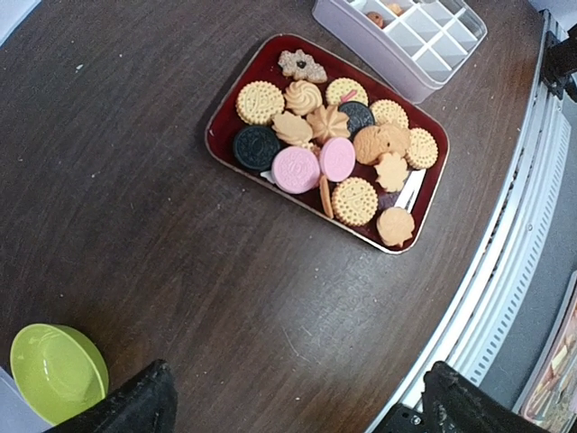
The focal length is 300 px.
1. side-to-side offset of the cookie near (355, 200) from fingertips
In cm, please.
Right: 5.5 centimeters.
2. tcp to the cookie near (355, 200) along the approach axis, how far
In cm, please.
21.8 centimeters.
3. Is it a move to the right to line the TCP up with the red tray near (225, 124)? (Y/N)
N.
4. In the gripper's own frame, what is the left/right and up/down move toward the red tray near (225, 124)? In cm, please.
Left: 7.3 centimeters and up: 6.2 centimeters.
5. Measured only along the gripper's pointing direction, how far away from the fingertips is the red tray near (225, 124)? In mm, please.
234 millimeters.
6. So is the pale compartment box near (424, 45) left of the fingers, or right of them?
Right.
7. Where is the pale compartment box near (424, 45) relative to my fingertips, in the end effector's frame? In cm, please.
Right: 14.1 centimeters, up: 15.7 centimeters and forward: 28.0 centimeters.
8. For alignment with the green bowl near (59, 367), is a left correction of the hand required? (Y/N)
Y.
